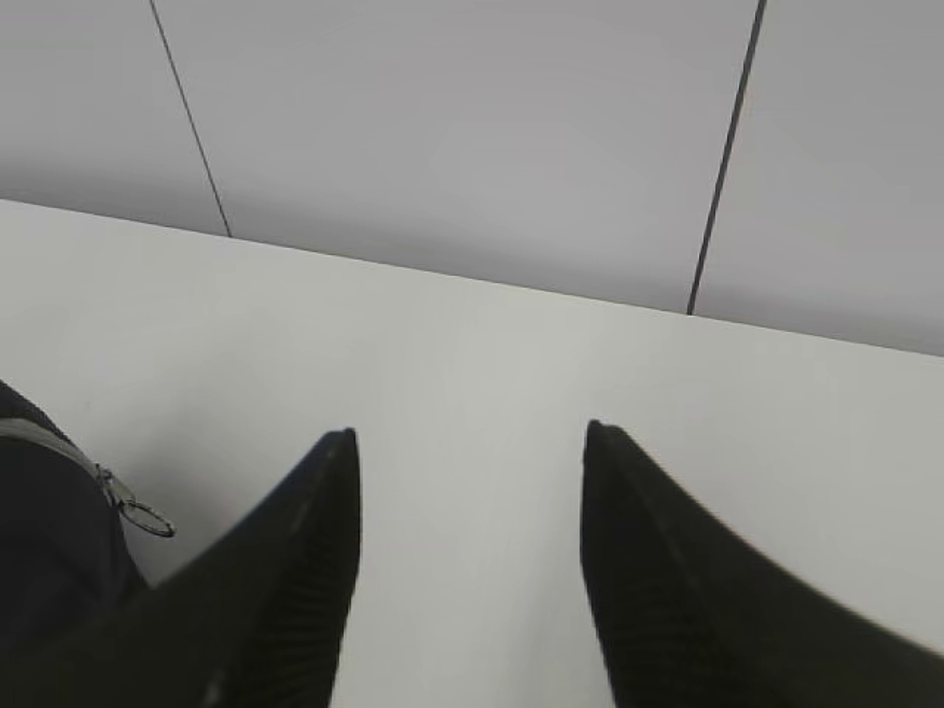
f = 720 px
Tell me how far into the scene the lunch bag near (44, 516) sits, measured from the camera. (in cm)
It's roughly 25.2 cm from the lens.
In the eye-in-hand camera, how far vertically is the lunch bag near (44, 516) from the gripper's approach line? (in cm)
Approximately 9.1 cm down.
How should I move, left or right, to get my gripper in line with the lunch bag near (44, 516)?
Left for the lunch bag near (44, 516).
